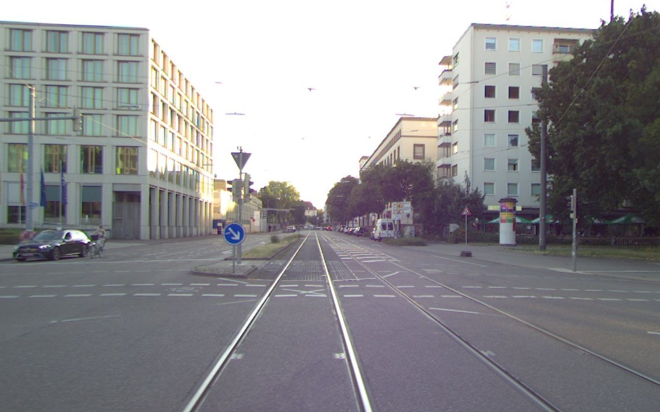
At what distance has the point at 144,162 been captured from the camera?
192ft

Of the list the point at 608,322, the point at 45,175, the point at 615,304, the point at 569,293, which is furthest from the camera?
the point at 45,175

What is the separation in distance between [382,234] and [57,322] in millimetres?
51474

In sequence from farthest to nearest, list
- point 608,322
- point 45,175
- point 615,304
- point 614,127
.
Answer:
point 45,175
point 614,127
point 615,304
point 608,322

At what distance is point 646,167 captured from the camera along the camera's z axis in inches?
968

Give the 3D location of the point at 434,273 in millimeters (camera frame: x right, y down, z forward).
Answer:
(3422, 2130, 16726)

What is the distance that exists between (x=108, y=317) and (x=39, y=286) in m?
5.45

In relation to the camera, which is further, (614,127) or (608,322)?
(614,127)

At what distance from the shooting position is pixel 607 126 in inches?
1004

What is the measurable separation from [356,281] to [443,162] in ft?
189

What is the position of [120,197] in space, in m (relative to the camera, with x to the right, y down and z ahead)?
(-24.10, -0.92, 60.92)

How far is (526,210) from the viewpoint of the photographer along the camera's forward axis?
59.2 meters

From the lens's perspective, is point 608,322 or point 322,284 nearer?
point 608,322

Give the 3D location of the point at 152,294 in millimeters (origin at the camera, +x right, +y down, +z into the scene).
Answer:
(-3611, 1756, 10683)

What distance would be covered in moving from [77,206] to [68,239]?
34.3 m

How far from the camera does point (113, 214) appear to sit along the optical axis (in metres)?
58.5

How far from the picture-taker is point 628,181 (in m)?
30.4

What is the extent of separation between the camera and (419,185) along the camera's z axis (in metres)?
53.8

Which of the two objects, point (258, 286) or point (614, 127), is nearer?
point (258, 286)

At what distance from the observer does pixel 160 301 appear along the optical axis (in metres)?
9.83

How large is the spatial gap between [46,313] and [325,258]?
1604 cm

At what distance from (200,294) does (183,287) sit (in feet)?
3.78

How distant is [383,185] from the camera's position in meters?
58.7
